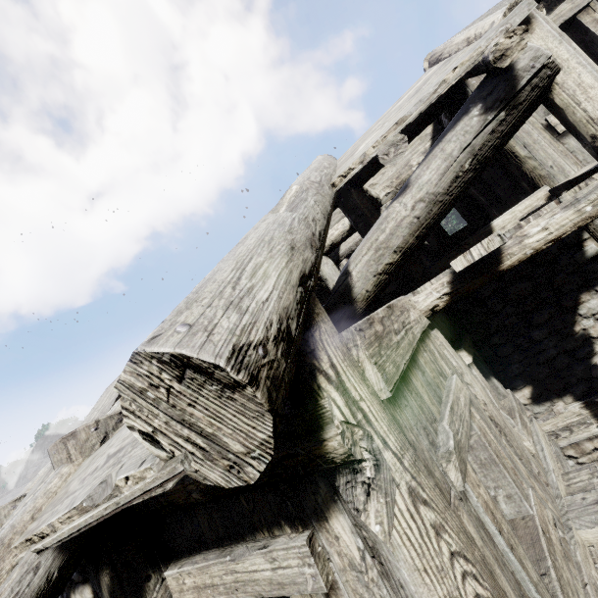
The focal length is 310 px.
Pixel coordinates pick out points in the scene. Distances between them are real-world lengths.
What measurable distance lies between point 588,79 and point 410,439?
136 inches

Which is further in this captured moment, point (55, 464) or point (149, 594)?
point (55, 464)

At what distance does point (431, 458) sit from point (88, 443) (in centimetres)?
247

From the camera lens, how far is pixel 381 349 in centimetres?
191

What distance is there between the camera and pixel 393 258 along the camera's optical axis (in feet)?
11.7

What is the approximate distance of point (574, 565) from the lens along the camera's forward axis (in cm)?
264

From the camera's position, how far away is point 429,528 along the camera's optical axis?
1.37m

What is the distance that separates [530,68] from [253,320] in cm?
354

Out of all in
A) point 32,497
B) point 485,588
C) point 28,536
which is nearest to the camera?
point 485,588

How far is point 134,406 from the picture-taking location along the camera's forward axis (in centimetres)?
104

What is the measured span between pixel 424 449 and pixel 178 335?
1541 millimetres

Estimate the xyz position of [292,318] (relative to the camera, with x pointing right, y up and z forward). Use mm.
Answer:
(-26, -77, 1265)

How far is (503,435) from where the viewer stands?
331 centimetres

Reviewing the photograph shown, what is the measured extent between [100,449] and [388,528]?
6.26 ft

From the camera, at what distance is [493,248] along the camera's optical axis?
9.27 ft

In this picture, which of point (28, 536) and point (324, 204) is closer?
point (28, 536)

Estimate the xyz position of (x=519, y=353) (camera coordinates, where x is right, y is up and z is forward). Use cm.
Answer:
(352, -87, 504)

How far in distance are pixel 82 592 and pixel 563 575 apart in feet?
12.5

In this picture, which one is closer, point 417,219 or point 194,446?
point 194,446

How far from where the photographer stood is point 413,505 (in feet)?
4.53

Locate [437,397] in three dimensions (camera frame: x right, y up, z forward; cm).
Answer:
(111, -79, 253)

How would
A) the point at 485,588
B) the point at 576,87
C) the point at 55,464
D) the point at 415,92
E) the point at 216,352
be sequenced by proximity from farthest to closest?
the point at 415,92
the point at 576,87
the point at 55,464
the point at 485,588
the point at 216,352

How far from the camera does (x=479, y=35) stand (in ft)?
11.0
